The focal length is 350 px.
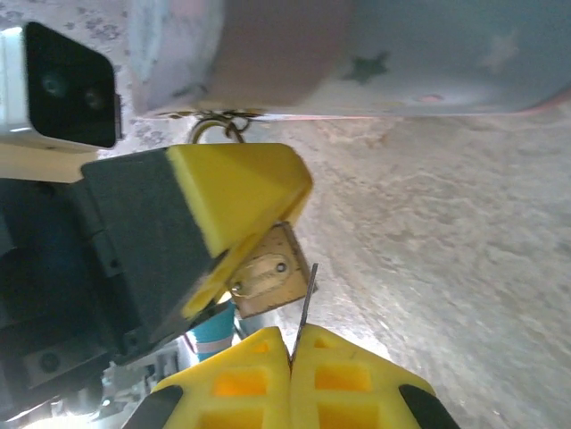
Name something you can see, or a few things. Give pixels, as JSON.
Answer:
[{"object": "key", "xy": [307, 300]}]

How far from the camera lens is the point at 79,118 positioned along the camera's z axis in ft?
0.463

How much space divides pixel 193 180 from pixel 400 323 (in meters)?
0.087

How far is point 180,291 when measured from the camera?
0.325ft

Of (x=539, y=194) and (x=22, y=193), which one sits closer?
(x=539, y=194)

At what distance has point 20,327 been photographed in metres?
0.099

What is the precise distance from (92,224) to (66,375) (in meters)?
0.048

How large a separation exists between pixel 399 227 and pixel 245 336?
0.716ft

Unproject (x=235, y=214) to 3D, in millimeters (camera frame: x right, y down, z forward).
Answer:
(-15, 0, 99)

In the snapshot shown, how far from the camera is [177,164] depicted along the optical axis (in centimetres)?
9.9

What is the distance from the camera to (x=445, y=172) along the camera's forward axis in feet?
0.334

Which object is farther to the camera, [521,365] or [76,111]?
[76,111]

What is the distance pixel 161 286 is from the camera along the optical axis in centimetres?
10.1

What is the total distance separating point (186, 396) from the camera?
6.1cm

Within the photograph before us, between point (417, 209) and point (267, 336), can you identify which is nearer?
point (267, 336)

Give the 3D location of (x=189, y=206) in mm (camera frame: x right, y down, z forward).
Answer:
(-27, -3, 98)

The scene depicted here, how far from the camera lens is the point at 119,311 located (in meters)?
0.118

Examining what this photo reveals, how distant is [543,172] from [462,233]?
0.087 feet
